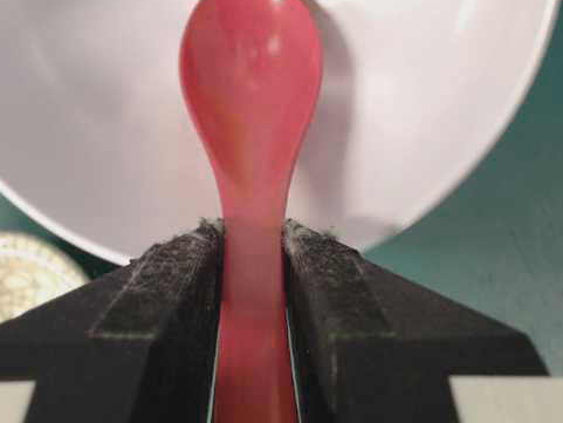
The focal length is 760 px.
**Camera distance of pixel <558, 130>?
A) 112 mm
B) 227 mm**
B) 227 mm

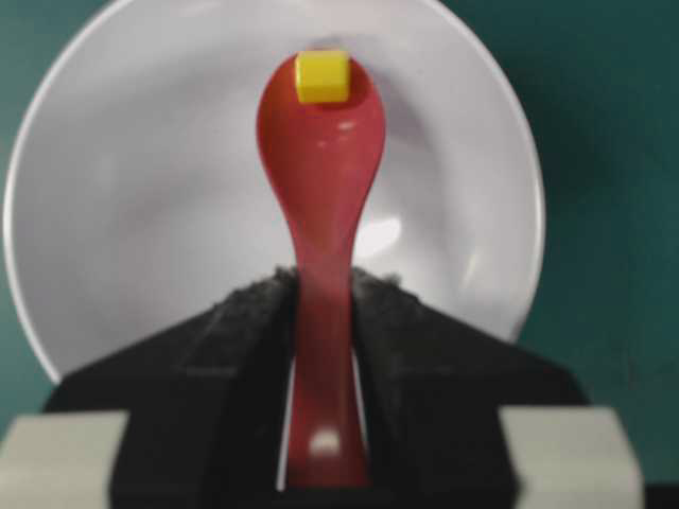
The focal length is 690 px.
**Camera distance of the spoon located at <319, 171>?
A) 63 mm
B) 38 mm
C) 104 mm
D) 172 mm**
D) 172 mm

